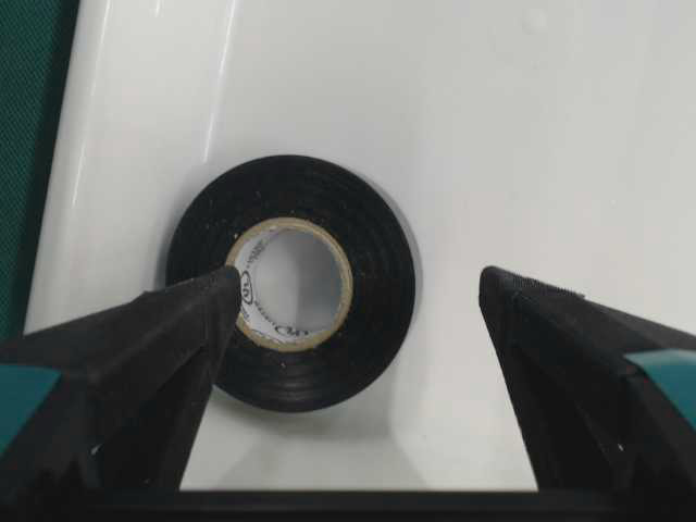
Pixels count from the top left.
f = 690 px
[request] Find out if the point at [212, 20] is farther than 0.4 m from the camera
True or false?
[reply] False.
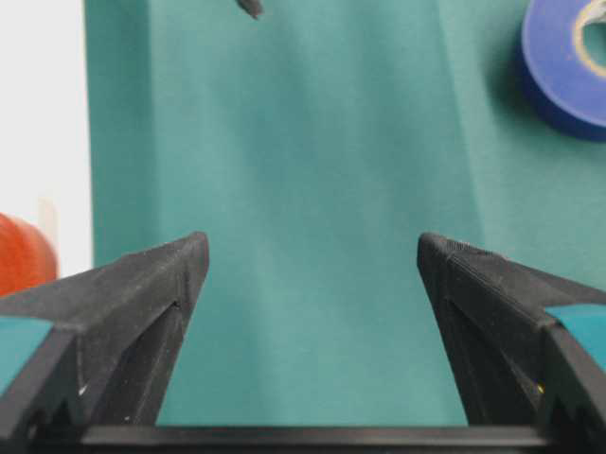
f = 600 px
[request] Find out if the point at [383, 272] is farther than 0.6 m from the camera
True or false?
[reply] False.
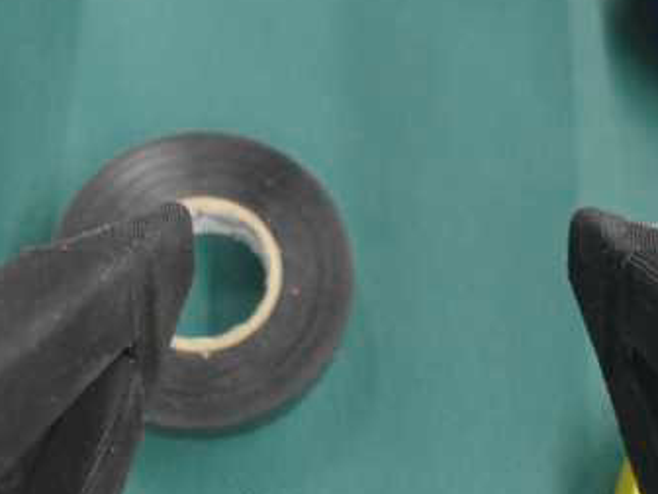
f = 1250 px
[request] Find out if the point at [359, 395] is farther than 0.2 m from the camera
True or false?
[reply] True.
